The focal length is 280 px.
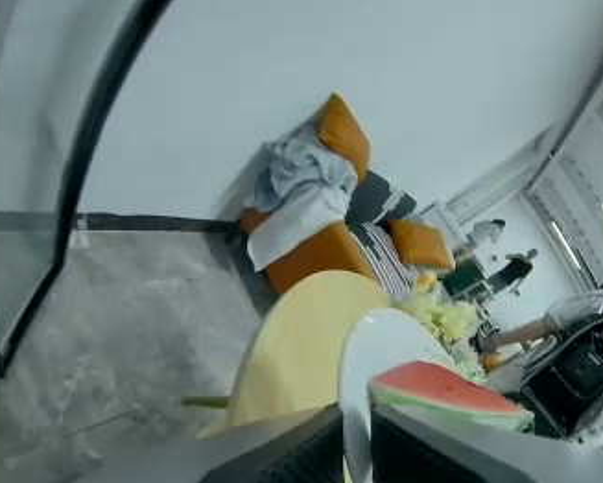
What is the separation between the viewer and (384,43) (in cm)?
78.3

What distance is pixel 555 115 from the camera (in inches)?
76.49

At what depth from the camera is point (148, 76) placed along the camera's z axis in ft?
1.944

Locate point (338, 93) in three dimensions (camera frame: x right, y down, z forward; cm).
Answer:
(11.3, -51.8, 91.8)

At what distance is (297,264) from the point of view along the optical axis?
1084mm

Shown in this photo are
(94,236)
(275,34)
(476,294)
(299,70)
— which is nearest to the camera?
(275,34)

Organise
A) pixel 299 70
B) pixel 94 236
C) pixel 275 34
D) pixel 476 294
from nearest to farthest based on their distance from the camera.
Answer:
1. pixel 275 34
2. pixel 299 70
3. pixel 94 236
4. pixel 476 294

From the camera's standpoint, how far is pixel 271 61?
71.1 cm

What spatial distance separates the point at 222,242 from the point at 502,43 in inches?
62.33

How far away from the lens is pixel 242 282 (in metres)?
1.261

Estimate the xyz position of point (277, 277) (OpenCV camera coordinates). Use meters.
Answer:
(-0.100, 0.146, 1.147)

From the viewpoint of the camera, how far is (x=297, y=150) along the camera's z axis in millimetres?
936

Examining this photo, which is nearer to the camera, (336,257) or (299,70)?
(299,70)

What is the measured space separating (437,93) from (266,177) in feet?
2.856

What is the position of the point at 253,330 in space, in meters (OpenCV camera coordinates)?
(-0.206, 0.367, 1.132)

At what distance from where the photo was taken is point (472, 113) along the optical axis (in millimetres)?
1391

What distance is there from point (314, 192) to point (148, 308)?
688mm

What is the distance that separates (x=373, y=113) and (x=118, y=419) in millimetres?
1358

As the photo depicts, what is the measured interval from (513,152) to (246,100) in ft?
9.740

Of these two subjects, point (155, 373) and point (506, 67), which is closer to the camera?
point (155, 373)

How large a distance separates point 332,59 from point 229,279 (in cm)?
93.4

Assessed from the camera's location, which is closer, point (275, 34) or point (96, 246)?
point (275, 34)

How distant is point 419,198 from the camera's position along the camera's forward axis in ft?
7.732
